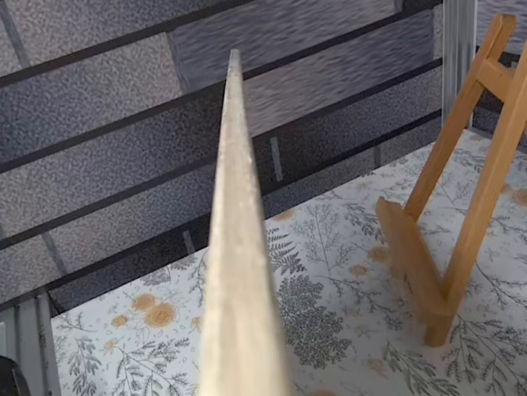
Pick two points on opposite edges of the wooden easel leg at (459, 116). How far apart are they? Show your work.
True size ≈ 22.0 cm
Opposite edges: (411, 217), (508, 15)
Size in the image = √((508 - 411)² + (217 - 15)²) = 224 px
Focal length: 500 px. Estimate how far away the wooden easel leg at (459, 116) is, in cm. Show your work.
Depth = focal length · true size / size in the image = 500 · 22.0 / 224 = 49.1 cm
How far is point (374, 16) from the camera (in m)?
0.75
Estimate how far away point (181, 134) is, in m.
0.70
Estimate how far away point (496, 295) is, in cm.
53.8
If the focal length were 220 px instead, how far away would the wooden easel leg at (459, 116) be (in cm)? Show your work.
Depth = focal length · true size / size in the image = 220 · 22.0 / 224 = 21.6 cm
